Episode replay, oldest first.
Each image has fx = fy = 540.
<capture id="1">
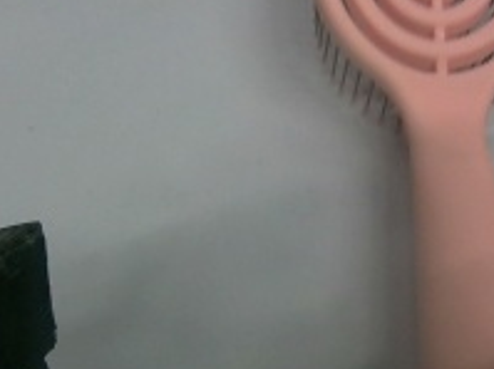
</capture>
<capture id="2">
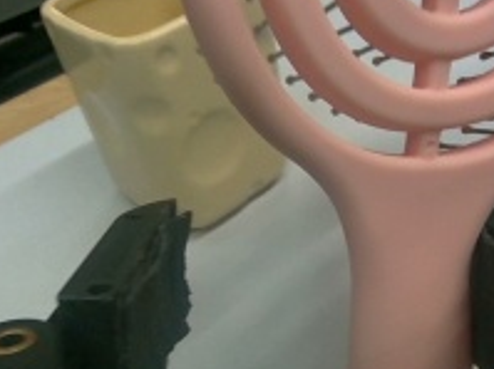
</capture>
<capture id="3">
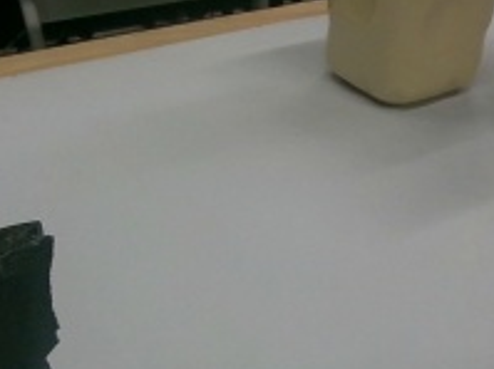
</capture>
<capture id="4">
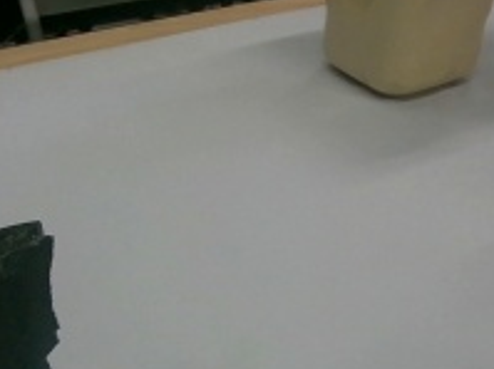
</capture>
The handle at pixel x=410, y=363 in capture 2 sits 90 mm from the camera.
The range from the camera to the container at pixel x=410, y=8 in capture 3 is 303 mm.
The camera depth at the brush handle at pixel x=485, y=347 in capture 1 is 105 mm.
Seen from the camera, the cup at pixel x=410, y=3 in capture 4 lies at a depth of 300 mm.
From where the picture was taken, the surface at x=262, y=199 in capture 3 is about 266 mm away.
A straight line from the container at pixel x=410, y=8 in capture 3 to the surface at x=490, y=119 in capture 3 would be 87 mm long.
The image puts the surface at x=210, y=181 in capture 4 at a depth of 271 mm.
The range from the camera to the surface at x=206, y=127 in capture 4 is 316 mm.
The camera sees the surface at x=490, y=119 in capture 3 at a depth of 330 mm.
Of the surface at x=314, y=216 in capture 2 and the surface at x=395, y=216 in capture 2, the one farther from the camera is the surface at x=314, y=216 in capture 2.
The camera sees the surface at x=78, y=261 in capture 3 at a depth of 231 mm.
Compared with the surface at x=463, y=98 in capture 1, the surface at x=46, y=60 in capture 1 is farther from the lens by 52 mm.
